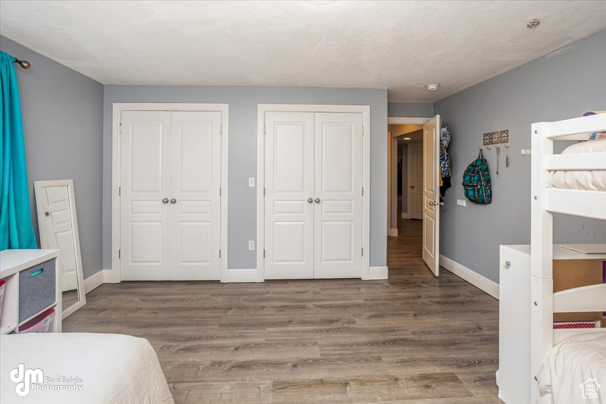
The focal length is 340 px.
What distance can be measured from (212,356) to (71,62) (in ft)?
10.1

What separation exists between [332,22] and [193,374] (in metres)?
2.60

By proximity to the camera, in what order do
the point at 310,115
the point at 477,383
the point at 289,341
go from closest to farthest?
the point at 477,383
the point at 289,341
the point at 310,115

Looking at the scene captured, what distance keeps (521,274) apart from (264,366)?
5.53ft

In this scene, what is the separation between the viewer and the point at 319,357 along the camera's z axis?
240 centimetres

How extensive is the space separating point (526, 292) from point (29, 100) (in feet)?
13.0

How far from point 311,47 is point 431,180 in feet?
8.79

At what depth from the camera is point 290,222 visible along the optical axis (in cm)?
423

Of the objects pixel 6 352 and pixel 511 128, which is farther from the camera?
pixel 511 128

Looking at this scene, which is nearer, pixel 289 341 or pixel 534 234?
pixel 534 234

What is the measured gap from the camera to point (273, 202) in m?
4.21

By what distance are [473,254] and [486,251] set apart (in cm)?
28

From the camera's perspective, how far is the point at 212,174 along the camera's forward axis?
416 centimetres

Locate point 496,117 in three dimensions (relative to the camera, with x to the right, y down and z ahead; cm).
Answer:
(213, -93, 369)

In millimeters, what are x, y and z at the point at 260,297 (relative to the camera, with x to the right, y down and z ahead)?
(-461, 1038, 3654)

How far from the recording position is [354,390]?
6.64 feet

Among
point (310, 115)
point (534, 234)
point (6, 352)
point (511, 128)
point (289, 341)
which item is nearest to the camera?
point (6, 352)

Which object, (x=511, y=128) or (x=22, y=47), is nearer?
(x=22, y=47)

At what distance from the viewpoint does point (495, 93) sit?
370 centimetres

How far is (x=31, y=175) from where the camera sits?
295 centimetres

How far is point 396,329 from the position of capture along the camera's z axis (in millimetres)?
2850

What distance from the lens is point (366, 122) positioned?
13.8 ft

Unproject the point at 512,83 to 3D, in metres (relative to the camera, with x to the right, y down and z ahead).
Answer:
(2.14, -1.22, 3.44)
